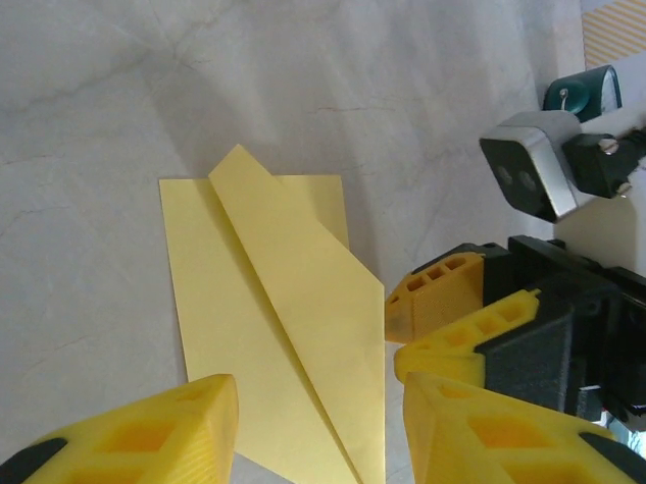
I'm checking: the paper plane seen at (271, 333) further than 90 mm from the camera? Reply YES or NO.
YES

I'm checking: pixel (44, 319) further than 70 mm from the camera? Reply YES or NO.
YES

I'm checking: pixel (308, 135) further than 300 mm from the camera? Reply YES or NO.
NO

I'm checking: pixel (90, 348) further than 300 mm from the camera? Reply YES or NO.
NO

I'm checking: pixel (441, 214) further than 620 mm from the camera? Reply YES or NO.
NO

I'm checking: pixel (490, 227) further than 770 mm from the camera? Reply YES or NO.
NO

